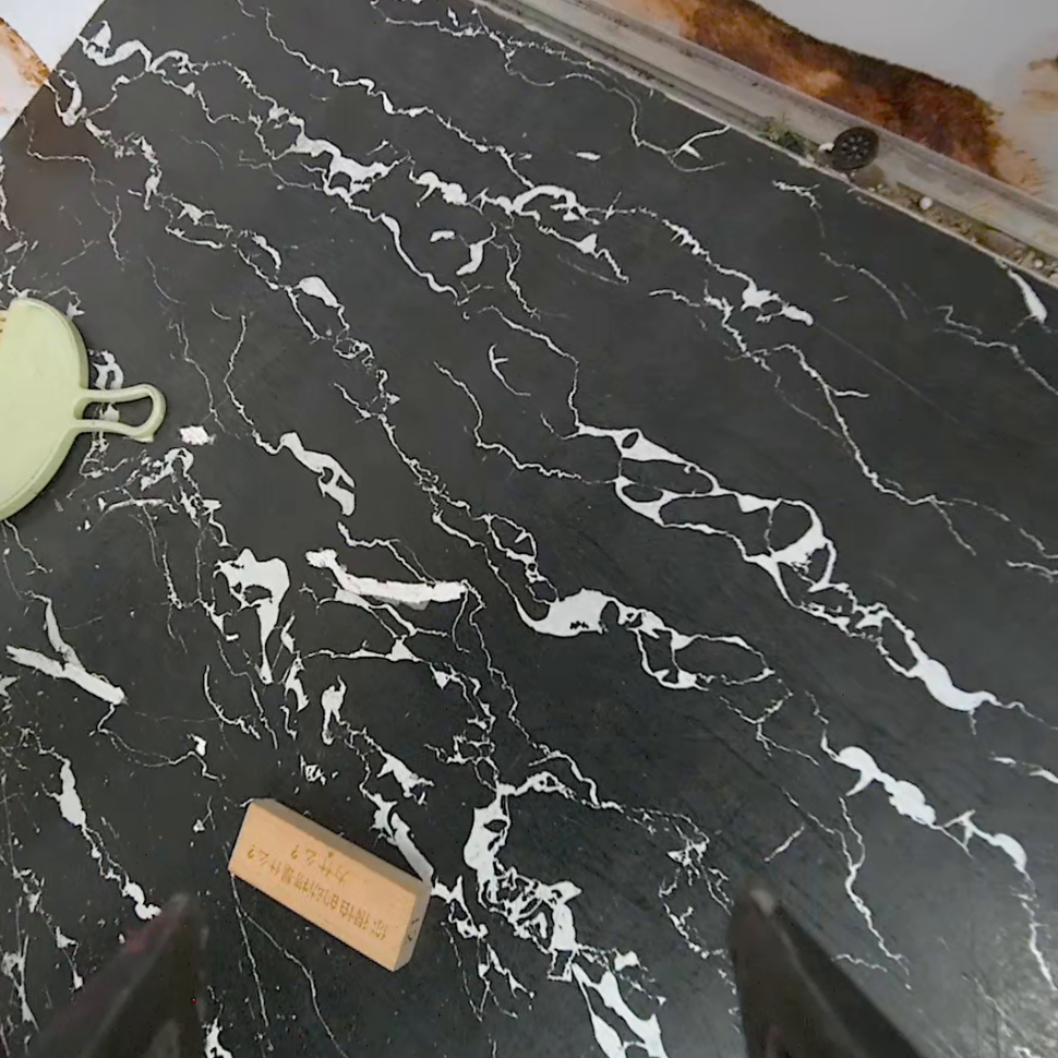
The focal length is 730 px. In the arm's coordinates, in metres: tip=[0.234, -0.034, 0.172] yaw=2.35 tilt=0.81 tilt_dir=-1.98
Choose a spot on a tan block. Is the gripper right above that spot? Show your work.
Tan block: at (312, 869)
Where the gripper would land: (661, 818)
Offset right in the picture ≈ -0.122 m
Offset up in the picture ≈ -0.020 m
Picture right, in the arm's axes = (cos(yaw), sin(yaw)) = (cos(2.35), sin(2.35)) = (-0.703, 0.711)
Picture up, in the arm's axes = (-sin(yaw), cos(yaw)) = (-0.711, -0.703)
Move = offset right * picture right + offset up * picture up = -0.122 * (-0.703, 0.711) + (-0.020) * (-0.711, -0.703) = (0.100, -0.073) m
Goal = tip + move = (0.234, -0.034) + (0.100, -0.073) = (0.334, -0.107) m
Length of the move = sqrt(0.100^2 + (-0.073)^2) = 0.124 m
Lined up (within 0.02 m)? 0.124 >= 0.02, so no
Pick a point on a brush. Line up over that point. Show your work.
Brush: at (14, 392)
Where the gripper would land: (661, 818)
Offset right in the picture ≈ -0.324 m
Offset up in the picture ≈ 0.188 m
Picture right, in the arm's axes = (cos(yaw), sin(yaw)) = (cos(2.35), sin(2.35)) = (-0.703, 0.711)
Picture up, in the arm's axes = (-sin(yaw), cos(yaw)) = (-0.711, -0.703)
Move = offset right * picture right + offset up * picture up = -0.324 * (-0.703, 0.711) + 0.188 * (-0.711, -0.703) = (0.094, -0.363) m
Goal = tip + move = (0.234, -0.034) + (0.094, -0.363) = (0.328, -0.397) m
Length of the move = sqrt(0.094^2 + (-0.363)^2) = 0.375 m
Already lined up (within 0.02 m)? 0.375 >= 0.02, so no
